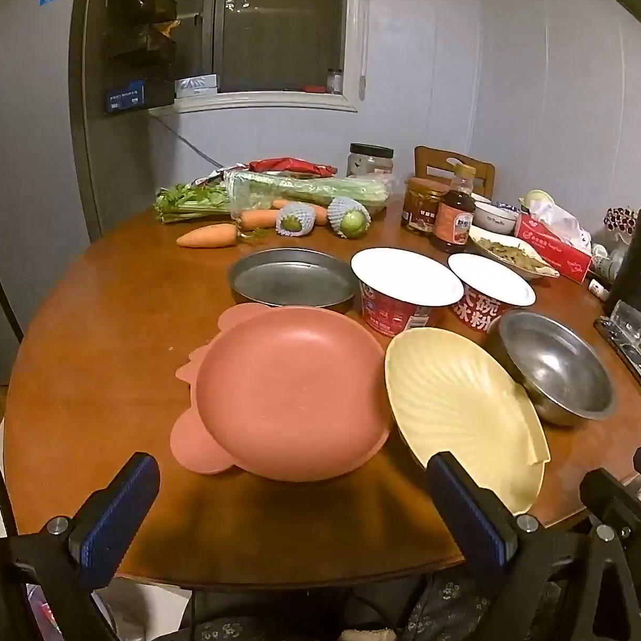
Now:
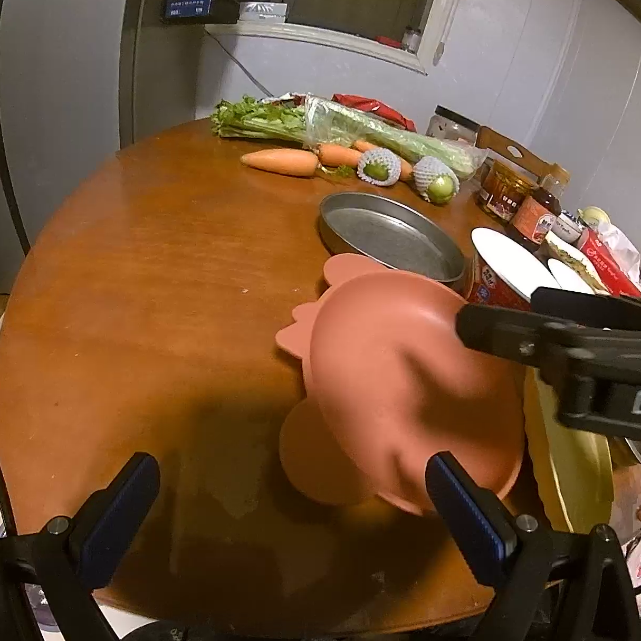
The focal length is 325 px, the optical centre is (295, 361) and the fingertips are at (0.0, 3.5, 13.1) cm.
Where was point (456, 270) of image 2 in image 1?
[352, 292]
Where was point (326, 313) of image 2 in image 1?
[211, 355]
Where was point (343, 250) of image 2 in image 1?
[243, 303]
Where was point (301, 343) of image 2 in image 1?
[190, 378]
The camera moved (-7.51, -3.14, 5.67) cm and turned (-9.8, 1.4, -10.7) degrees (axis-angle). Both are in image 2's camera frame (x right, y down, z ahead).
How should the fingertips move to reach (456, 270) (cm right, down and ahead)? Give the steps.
Match in image 1: (352, 292)
Lens distortion: too large to triangulate
Depth by eye ≈ 26.0 cm
Right of the camera ≈ 14.5 cm
Down from the camera ≈ -8.2 cm
Offset = (right, down, depth) - fingertips = (14.5, -8.2, 26.0) - (0.0, 3.5, 13.1) = (14.5, -11.7, 12.9) cm
Would the fingertips close on that exact spot? no
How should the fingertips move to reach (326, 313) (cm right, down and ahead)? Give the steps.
Match in image 1: (211, 355)
Lens distortion: small
Without the rotation = (211, 355) rotated by (9.8, -1.4, 10.7) degrees = (208, 282)
Parallax in x = 208 - 326 = -118 px
Pixels from centre = 208 - 295 = -87 px
Depth = (focal length · move right - pixels from centre · move ahead) / parallax = (325 · (-7.51) - (-87) · 5.67) / (-118) = (-2440.75 - (-493.29)) / (-118) = -1947.46 / (-118) = 16.5 cm
Right of the camera = (x - centre x) · depth / focal length = (326 - 295) · 16.5 / 325 = 1.6 cm
Down from the camera = (y - centre y) · depth / focal length = (313 - 361) · 16.5 / 325 = -2.4 cm
Offset = (right, down, depth) - fingertips = (1.6, -2.4, 16.5) - (0.0, 3.5, 13.1) = (1.6, -5.9, 3.4) cm
Would the fingertips close on that exact spot? no
